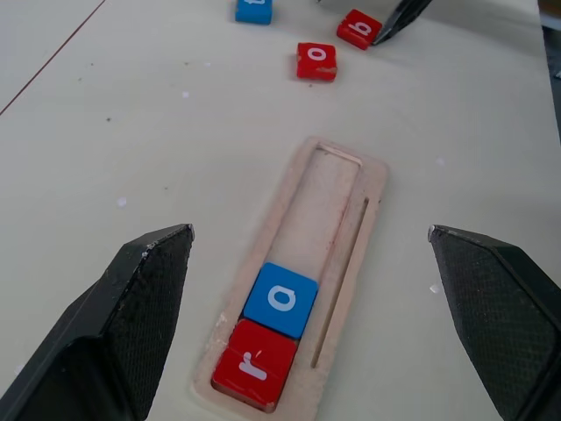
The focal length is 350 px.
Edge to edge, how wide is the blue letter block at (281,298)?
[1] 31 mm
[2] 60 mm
1
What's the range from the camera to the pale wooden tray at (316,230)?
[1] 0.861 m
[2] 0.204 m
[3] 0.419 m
2
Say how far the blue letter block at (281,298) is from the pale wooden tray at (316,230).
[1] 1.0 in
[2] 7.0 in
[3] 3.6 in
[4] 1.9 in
4
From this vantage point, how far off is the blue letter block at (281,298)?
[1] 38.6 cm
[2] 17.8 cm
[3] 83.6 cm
2
